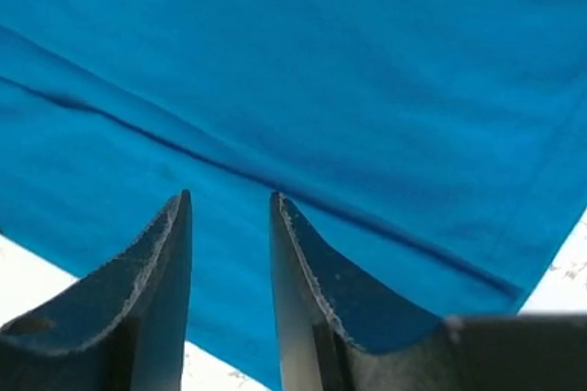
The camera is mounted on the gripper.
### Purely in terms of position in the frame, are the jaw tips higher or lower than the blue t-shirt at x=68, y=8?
Lower.

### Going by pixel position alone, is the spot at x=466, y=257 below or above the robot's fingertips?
Below.

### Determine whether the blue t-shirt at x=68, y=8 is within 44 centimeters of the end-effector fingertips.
Yes.

